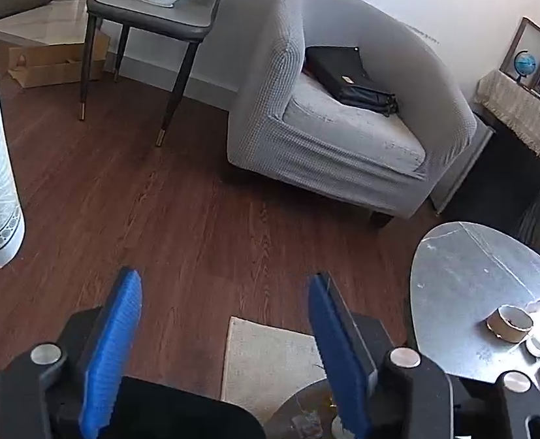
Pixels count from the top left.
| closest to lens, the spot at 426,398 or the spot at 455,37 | The spot at 426,398. |
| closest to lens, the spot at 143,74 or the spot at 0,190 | The spot at 0,190. |
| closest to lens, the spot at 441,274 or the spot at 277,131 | The spot at 441,274. |
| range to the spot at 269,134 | 1.114 m. |
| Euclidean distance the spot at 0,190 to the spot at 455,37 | 1.776 m. |
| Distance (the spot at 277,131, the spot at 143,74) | 0.861 m. |
